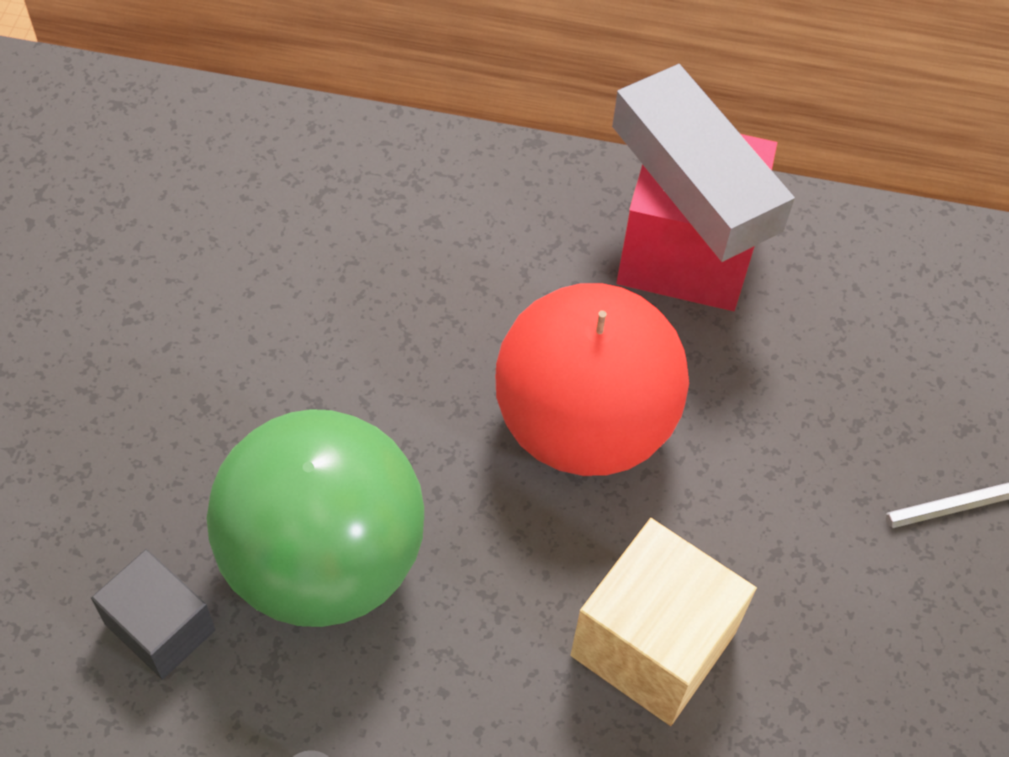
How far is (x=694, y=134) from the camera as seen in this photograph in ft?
1.69

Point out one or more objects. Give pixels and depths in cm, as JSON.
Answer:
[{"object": "cube", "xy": [660, 621], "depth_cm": 44.7}, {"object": "ball", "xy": [315, 518], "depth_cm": 43.2}]

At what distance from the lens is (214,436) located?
519 mm

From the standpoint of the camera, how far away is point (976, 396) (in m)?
0.54

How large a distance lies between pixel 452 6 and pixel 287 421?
37.9 centimetres

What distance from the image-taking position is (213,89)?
602 millimetres

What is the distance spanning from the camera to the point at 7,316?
0.54 m

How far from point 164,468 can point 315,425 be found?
8.9 centimetres

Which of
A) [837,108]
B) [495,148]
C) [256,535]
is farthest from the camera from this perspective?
[837,108]

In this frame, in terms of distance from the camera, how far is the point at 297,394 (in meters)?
0.53

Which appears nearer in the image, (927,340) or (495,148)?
(927,340)

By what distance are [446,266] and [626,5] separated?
249 millimetres

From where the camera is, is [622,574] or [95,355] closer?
[622,574]

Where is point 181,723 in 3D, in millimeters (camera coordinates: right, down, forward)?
(-103, 109, 465)

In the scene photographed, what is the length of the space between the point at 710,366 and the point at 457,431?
0.319 feet

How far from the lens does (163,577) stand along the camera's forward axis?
0.47 meters

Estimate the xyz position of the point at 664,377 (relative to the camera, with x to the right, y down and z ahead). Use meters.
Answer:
(0.052, 0.000, 0.478)

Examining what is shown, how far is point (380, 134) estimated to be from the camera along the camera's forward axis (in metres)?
0.59
